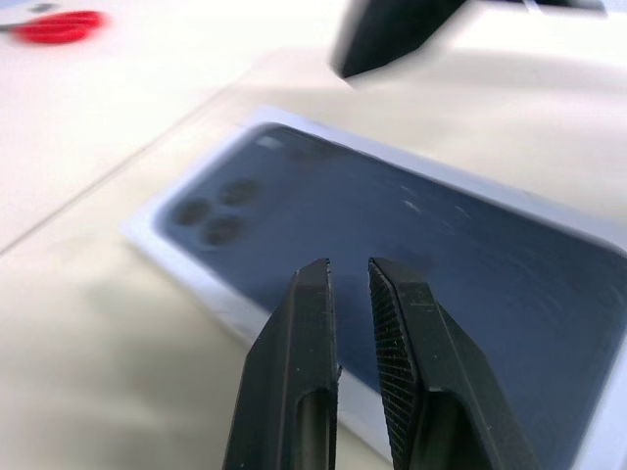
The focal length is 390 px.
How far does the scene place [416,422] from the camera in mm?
61

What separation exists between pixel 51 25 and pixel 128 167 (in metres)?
0.273

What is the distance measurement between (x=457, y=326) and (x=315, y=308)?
2.5 cm

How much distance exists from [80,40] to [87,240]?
0.288 m

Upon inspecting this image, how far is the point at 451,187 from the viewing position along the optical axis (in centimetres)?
13.9

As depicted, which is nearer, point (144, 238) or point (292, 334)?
point (292, 334)

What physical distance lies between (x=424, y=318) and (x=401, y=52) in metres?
0.096

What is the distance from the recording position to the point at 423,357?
0.063 meters

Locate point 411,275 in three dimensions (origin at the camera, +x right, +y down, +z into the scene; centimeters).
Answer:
(2.1, 0.8, 8.1)

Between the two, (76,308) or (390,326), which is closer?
(390,326)

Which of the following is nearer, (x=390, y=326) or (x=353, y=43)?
(x=390, y=326)

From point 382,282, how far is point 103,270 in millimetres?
137

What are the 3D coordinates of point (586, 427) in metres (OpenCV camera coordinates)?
(0.061, 0.043, 0.085)

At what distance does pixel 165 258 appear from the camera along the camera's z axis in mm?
158

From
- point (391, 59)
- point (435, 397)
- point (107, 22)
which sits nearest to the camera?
point (435, 397)

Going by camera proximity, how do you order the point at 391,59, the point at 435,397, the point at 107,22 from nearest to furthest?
1. the point at 435,397
2. the point at 391,59
3. the point at 107,22

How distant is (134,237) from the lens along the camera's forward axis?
6.81 inches

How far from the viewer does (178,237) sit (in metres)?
0.161

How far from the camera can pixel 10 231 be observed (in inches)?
7.54

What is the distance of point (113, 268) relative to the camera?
0.546 ft

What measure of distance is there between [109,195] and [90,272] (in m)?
0.052

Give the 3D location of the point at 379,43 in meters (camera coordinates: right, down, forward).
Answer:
(0.022, -0.065, 0.129)

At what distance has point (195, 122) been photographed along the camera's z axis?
248 millimetres
